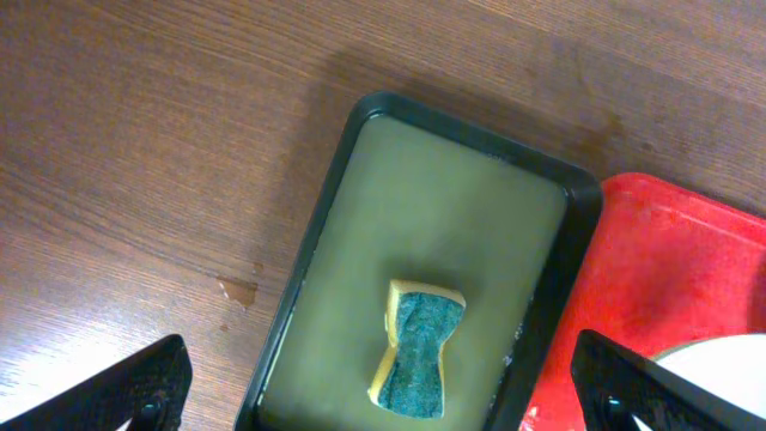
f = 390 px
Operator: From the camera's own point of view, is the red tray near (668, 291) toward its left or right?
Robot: right
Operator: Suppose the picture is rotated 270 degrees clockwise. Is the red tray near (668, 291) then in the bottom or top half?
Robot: top
